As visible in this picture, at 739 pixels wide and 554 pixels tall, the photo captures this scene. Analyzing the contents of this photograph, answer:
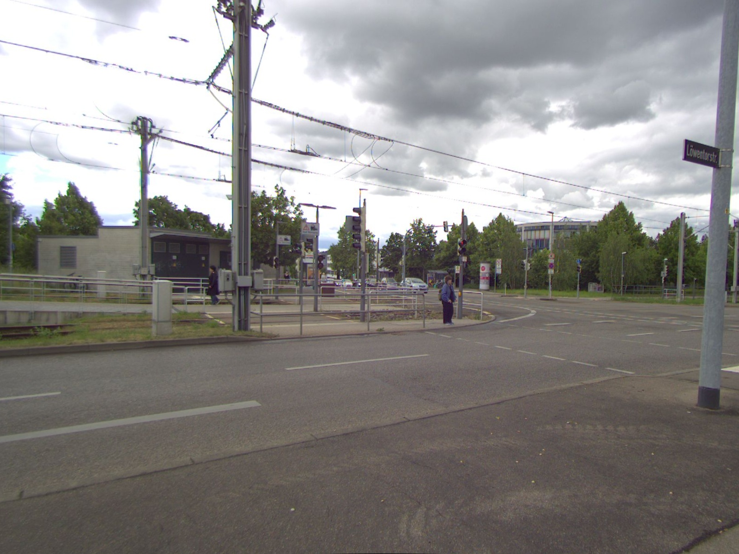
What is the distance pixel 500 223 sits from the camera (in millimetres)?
61574

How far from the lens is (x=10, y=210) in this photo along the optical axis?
2644 cm

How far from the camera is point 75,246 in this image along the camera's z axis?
28.7 meters

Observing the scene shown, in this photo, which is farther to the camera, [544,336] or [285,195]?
[285,195]

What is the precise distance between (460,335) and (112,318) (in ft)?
33.2

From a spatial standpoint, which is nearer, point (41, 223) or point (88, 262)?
point (88, 262)

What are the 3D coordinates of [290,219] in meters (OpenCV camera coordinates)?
(-5.37, -3.84, 31.52)

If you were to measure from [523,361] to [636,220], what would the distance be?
67.2m

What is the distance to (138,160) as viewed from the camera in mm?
22342

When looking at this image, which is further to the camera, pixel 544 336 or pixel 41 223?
pixel 41 223

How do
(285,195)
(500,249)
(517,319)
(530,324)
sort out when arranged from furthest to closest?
(500,249) > (285,195) > (517,319) > (530,324)

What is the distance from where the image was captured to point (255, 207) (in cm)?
3142

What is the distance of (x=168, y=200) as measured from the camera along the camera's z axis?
52164 millimetres

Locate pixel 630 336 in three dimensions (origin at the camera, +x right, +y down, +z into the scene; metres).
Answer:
(6.99, 1.53, 11.93)

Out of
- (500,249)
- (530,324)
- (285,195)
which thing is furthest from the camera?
(500,249)

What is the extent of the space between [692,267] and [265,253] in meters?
63.0

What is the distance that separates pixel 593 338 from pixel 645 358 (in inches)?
110

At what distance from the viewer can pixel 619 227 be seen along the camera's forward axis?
63778 mm

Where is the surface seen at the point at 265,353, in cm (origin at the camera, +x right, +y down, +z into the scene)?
(-192, 137, 851)

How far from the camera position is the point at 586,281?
211ft

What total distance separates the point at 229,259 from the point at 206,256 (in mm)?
22560

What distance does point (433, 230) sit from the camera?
77.7m

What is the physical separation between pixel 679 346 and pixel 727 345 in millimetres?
1384
